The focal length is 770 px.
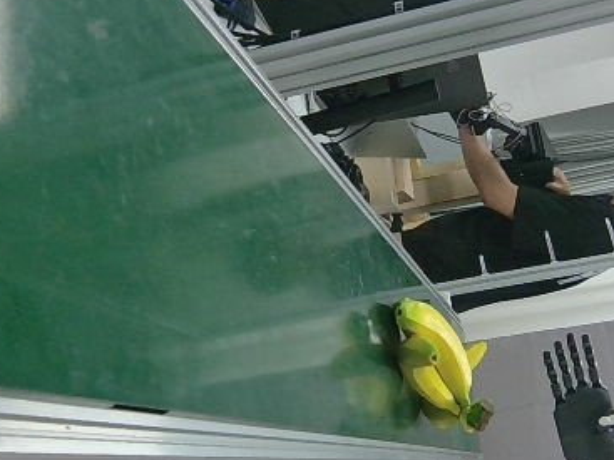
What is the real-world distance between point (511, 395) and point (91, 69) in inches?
62.61

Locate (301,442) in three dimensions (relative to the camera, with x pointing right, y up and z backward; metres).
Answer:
(-0.003, -0.152, -0.549)

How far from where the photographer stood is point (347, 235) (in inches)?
30.87

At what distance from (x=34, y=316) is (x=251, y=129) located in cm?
29.5

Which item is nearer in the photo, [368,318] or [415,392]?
[368,318]

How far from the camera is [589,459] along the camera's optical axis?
1328 millimetres

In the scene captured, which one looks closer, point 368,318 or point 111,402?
point 111,402

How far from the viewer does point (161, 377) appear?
1.215 ft

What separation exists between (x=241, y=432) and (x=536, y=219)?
65.47 inches

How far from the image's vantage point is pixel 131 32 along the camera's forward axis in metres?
0.410

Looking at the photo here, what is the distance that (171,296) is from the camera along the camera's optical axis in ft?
1.296

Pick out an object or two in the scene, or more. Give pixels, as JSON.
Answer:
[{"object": "person", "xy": [561, 214]}]

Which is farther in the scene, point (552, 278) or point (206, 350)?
point (552, 278)

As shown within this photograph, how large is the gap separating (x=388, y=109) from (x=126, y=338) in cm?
112.4

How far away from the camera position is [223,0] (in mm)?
1349

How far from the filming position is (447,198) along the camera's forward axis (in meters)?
2.462

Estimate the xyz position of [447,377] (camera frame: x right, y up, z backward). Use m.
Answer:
(0.186, -0.195, -1.004)

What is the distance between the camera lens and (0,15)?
1.011 ft
